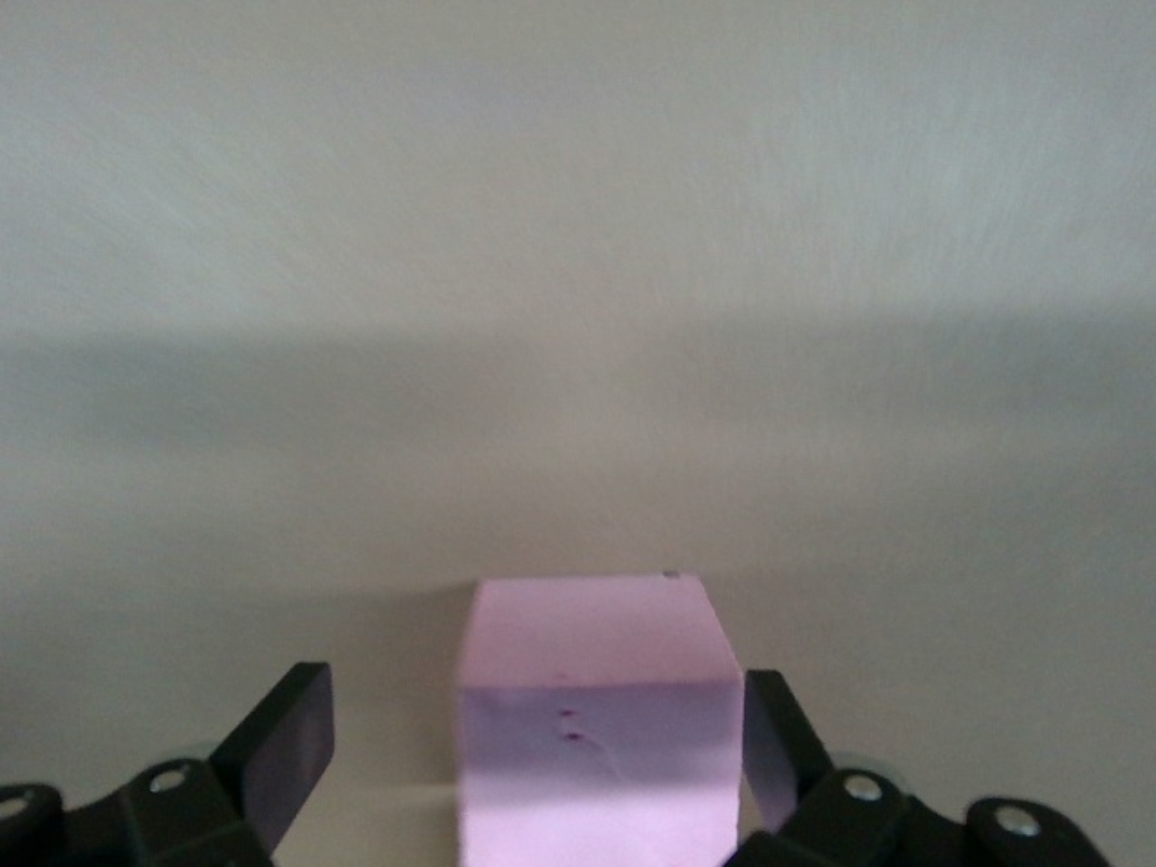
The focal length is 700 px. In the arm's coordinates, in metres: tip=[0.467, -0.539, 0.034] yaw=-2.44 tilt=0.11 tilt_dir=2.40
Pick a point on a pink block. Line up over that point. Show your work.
Pink block: pixel (600, 712)
Spot straight below the gripper: (539, 705)
Error right in the image ~ 0.014 m
Error up in the image ~ 0.006 m
Image right, in the arm's axes = (cos(yaw), sin(yaw)) = (cos(-2.44), sin(-2.44)) = (-0.764, -0.645)
Image up, in the arm's axes = (-sin(yaw), cos(yaw)) = (0.645, -0.764)
Move = error right * image right + error up * image up = 0.014 * (-0.764, -0.645) + 0.006 * (0.645, -0.764) = (-0.007, -0.014) m
New position = tip + move = (0.467, -0.539) + (-0.007, -0.014) = (0.460, -0.553) m
Distance to move = sqrt((-0.007)**2 + (-0.014)**2) = 0.016 m
Already lined up (within 0.02 m)? 0.016 < 0.02, so yes
